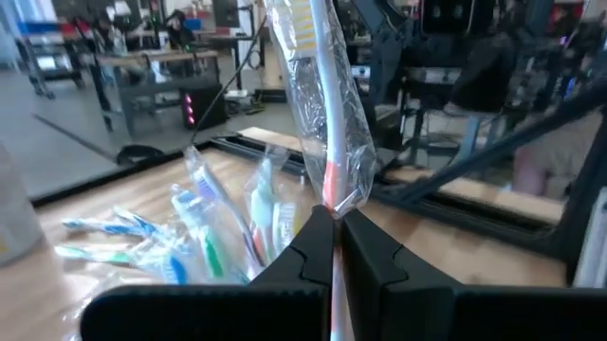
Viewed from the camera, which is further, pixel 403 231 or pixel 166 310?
pixel 403 231

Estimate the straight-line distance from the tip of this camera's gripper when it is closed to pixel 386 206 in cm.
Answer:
45.3

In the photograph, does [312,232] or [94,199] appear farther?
[94,199]

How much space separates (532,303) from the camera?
35 mm

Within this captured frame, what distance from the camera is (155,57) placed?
3.113 meters

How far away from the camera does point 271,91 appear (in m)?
4.483

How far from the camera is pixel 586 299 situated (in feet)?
0.113

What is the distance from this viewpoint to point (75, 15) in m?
3.483

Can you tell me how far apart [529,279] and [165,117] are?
396.8 cm

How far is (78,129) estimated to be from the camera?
11.429 ft

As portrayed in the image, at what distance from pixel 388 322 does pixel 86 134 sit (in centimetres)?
413.1

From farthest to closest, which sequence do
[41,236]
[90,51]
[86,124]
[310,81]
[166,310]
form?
[86,124] → [90,51] → [41,236] → [310,81] → [166,310]

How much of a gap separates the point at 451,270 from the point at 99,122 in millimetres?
4296

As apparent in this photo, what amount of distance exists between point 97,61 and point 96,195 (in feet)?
10.384

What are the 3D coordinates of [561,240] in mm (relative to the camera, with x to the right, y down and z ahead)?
(330, 87, 391)

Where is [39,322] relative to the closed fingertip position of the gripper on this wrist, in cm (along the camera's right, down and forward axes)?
(-29.7, 14.3, 21.8)

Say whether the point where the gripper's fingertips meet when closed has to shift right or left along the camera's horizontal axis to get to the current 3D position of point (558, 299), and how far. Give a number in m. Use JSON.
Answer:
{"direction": "right", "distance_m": 0.019}

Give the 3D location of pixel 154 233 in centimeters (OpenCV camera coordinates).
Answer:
(-22.5, 9.0, 45.3)

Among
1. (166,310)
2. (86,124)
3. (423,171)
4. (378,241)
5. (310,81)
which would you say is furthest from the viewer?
(86,124)

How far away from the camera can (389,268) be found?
6.4cm

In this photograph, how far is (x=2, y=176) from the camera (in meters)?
0.386

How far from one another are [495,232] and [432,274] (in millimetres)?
465

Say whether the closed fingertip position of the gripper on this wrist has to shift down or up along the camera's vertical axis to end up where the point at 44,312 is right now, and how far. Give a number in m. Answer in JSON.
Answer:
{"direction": "down", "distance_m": 0.137}

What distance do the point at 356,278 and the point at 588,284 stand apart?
1.300 ft

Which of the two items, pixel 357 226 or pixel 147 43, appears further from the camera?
pixel 147 43

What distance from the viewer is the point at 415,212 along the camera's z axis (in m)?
0.511

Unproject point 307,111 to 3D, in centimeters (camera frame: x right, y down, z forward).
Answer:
(0.1, -2.4, 12.0)
